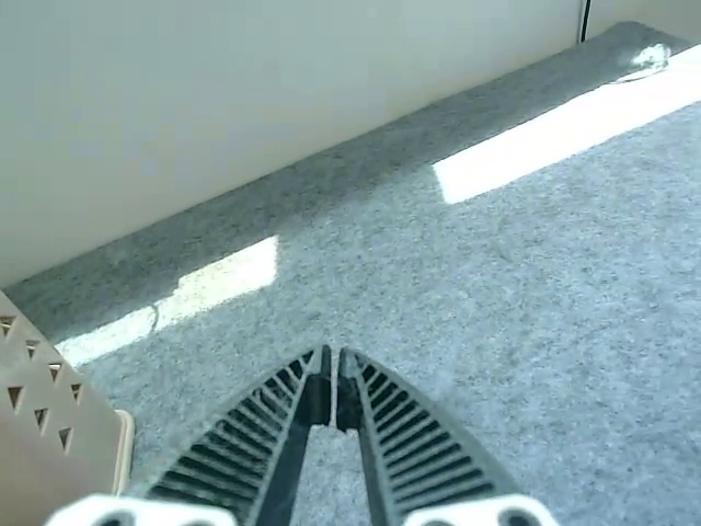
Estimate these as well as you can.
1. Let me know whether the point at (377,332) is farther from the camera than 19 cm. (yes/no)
yes
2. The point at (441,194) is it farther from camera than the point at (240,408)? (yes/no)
yes
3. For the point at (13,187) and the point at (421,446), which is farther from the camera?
the point at (13,187)
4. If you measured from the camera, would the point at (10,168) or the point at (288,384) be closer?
the point at (288,384)
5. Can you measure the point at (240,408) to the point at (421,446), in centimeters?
3.9 cm
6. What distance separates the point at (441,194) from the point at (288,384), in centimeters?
27.3 cm
